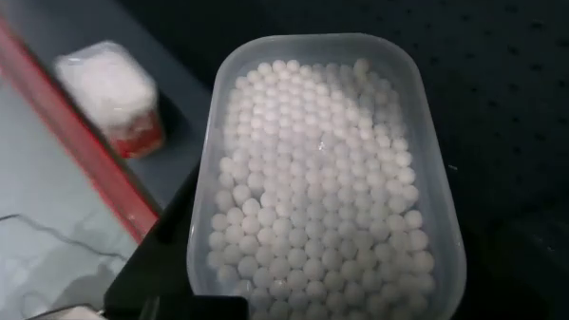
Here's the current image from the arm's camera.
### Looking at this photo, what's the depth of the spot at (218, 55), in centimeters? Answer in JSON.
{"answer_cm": 43.3}

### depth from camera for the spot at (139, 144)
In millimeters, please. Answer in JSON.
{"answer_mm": 312}

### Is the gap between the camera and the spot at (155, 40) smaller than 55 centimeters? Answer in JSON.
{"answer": true}

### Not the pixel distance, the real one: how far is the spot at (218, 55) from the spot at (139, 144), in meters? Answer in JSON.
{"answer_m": 0.186}

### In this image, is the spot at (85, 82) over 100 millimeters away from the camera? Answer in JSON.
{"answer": true}

